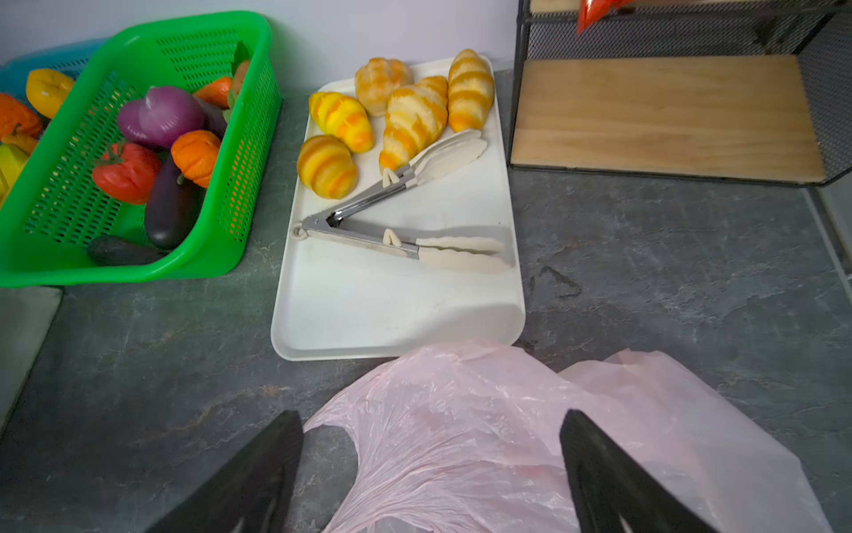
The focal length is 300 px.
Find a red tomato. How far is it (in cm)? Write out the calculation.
Pixel: (125, 174)
Edge pixels: (115, 198), (135, 144)
Size in pixels = √((135 - 115)² + (198 - 144)²) = 58 px
Real size ≈ 7.1 cm
Distance = focal length · real size / size in pixels = 300 · 7.1 / 58 = 36.7 cm
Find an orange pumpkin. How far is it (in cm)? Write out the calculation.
Pixel: (196, 145)
Edge pixels: (186, 178), (202, 130)
Size in pixels = √((202 - 186)² + (178 - 130)²) = 51 px
Real size ≈ 6.0 cm
Distance = focal length · real size / size in pixels = 300 · 6.0 / 51 = 35.3 cm
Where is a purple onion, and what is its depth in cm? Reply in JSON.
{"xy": [170, 113], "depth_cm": 37.7}
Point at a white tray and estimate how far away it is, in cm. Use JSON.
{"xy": [362, 302], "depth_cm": 32.7}
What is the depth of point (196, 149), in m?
0.371
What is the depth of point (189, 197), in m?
0.386
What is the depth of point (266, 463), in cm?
7.2
